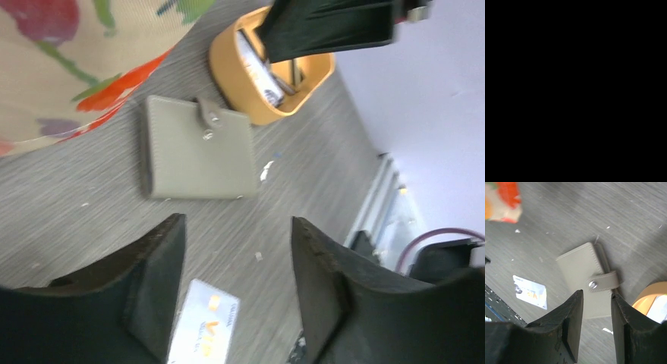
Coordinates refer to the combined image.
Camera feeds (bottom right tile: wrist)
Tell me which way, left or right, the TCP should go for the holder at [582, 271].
left
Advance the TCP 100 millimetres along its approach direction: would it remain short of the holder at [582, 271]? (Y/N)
N.
